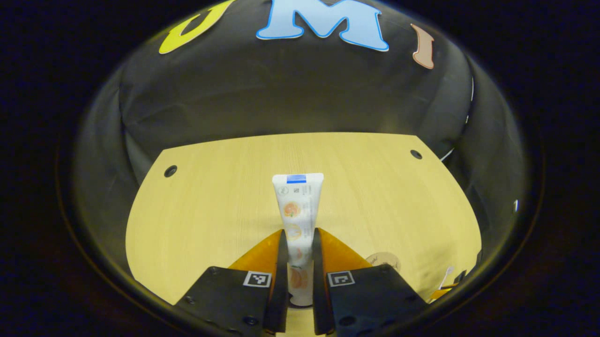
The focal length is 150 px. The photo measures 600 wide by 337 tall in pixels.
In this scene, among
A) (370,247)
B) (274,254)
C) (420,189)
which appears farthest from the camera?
(420,189)

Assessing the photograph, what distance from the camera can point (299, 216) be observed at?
116mm

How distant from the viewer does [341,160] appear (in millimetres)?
453

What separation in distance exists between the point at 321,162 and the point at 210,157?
0.38m

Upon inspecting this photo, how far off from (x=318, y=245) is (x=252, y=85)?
1.627 ft

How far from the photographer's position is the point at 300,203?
11.4 cm

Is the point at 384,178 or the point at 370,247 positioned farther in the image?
the point at 384,178

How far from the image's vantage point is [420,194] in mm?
348

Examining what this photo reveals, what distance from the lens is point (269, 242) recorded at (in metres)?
0.12

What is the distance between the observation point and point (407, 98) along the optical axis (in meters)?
0.45

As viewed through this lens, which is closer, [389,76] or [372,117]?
[389,76]

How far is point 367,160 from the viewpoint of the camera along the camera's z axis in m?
0.46

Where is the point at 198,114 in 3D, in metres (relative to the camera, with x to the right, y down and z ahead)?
(-0.367, -0.236, 0.417)

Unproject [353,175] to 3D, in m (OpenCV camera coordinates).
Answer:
(0.152, 0.012, 0.409)

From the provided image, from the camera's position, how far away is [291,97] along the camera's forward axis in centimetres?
43.9

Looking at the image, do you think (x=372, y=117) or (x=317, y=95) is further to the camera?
(x=372, y=117)

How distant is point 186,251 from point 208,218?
0.12 metres

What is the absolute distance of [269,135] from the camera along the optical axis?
55.2cm

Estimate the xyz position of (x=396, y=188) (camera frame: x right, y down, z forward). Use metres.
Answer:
(0.282, 0.056, 0.368)

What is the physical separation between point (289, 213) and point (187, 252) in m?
0.32

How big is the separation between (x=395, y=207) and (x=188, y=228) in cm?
52.5

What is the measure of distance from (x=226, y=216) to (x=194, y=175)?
0.22 meters

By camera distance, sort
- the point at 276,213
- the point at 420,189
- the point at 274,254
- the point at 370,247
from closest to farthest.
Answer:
the point at 274,254, the point at 370,247, the point at 276,213, the point at 420,189
